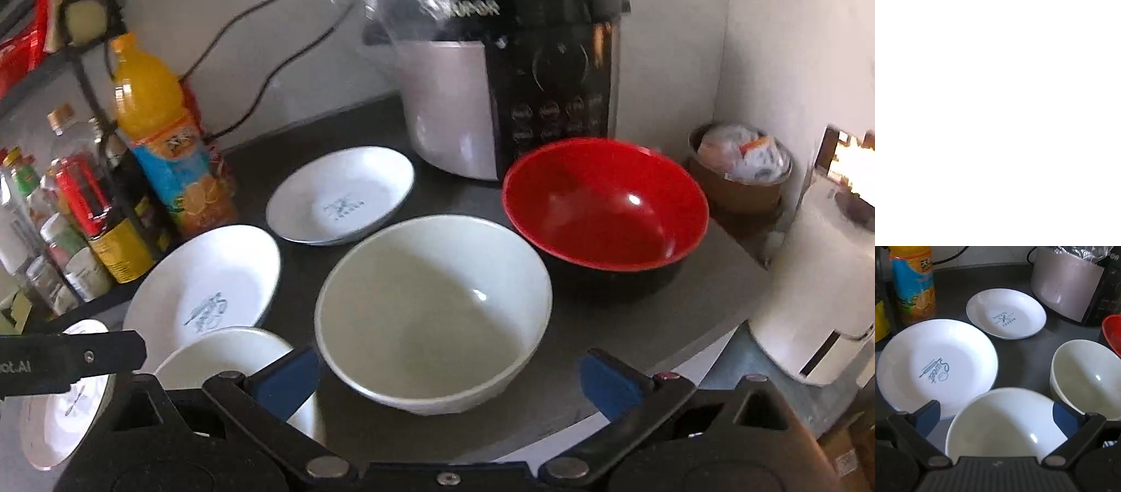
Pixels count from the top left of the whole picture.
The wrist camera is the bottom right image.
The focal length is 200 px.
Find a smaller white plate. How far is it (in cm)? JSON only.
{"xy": [1006, 314], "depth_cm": 46.5}
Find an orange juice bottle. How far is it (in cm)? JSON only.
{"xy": [911, 257], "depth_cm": 28.4}
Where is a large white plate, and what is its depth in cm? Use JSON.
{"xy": [937, 366], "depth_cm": 35.0}
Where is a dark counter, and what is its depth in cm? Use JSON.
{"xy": [1021, 361], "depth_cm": 38.2}
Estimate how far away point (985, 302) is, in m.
0.467
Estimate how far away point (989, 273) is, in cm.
55.2
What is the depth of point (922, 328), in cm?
36.8
